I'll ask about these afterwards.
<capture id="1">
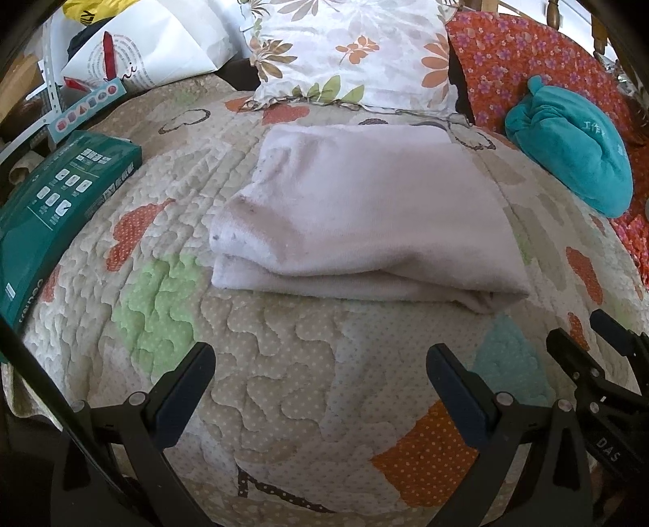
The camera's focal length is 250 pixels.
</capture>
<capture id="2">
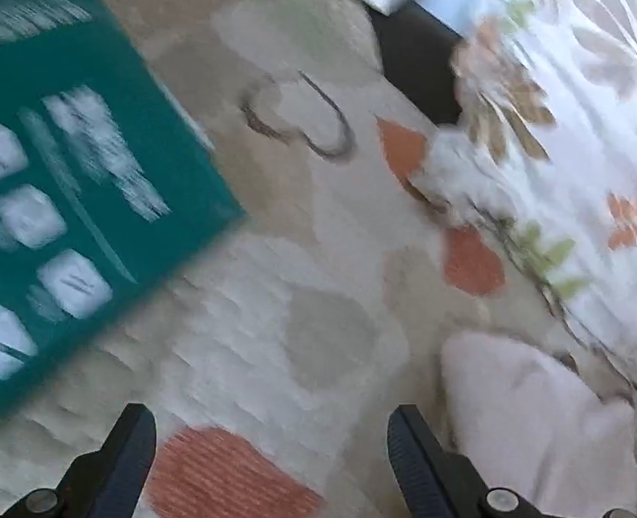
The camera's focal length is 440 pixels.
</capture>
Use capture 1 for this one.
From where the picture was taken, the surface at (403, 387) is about 12.9cm away.
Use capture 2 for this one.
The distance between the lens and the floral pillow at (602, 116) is 37.5cm.
